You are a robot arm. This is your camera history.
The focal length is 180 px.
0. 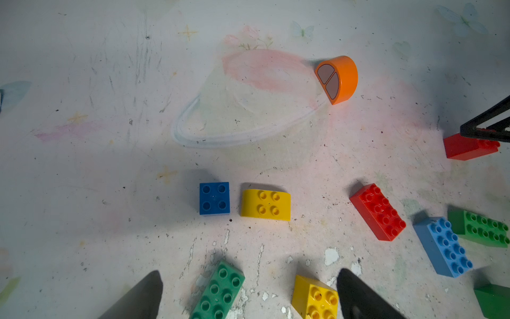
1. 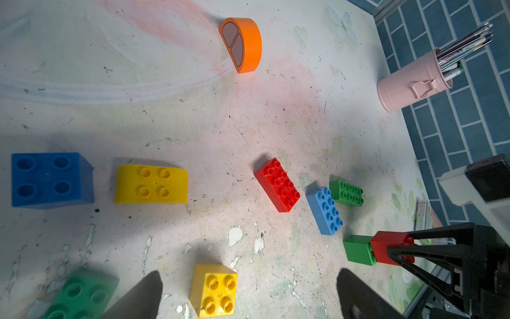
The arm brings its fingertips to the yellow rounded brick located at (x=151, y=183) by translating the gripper 3.5 inches left, 0.2 inches up and 3.1 inches forward.
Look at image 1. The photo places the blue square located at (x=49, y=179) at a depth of 4.6 inches.
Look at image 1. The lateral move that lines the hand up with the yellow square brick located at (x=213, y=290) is 1.2 inches left.
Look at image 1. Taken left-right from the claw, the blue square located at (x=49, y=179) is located 5.2 inches left.
